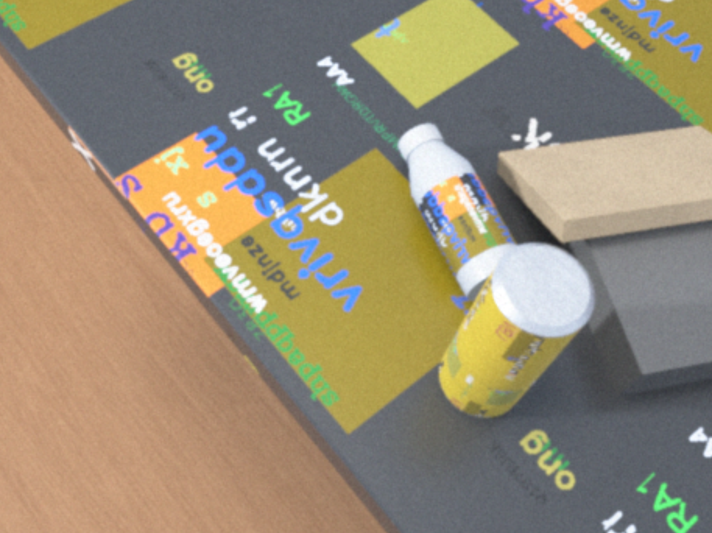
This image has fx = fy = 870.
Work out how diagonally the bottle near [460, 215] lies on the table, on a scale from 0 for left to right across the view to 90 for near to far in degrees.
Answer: 66
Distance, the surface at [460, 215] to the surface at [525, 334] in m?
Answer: 0.15
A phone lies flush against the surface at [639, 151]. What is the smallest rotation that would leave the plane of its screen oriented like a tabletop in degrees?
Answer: 30
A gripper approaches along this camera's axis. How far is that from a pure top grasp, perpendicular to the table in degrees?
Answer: 29
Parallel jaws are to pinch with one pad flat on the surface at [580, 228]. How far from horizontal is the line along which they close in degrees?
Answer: 30
